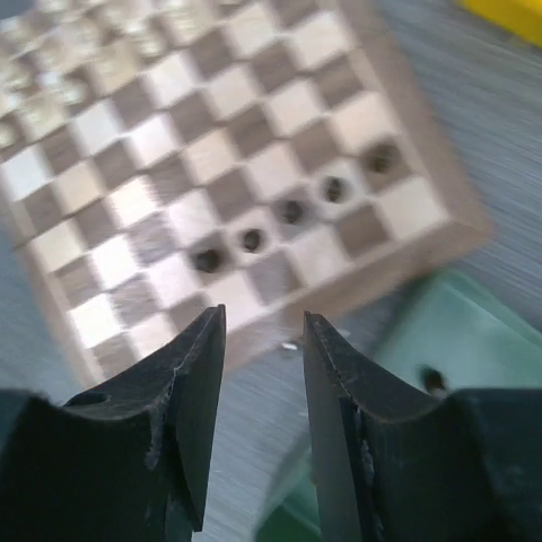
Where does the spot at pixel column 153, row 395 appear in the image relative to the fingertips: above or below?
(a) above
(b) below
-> b
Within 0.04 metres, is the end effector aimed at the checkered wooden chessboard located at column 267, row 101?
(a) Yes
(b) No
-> a
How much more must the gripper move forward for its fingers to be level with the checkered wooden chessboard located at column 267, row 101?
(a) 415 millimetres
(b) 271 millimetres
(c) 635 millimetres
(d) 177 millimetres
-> d
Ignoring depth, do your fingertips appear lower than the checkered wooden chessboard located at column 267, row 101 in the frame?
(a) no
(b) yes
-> b
